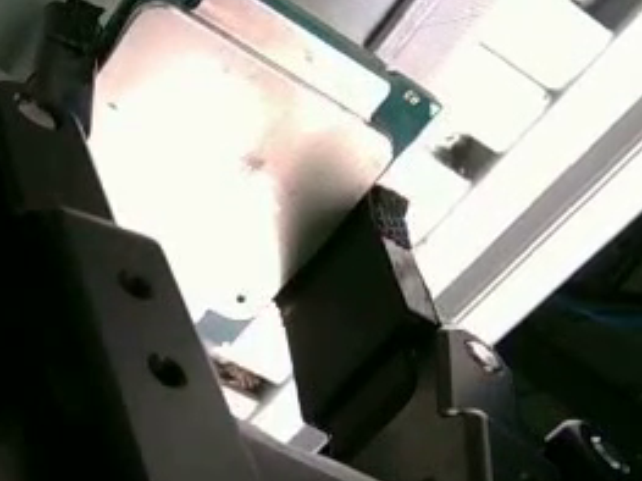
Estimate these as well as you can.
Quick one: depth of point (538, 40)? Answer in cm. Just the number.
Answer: 20.9
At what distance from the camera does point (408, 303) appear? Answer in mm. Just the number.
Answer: 144
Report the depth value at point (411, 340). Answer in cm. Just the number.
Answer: 14.3
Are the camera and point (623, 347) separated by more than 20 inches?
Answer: yes
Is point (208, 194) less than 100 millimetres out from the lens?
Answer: no
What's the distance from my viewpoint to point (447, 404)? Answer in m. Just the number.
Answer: 0.120
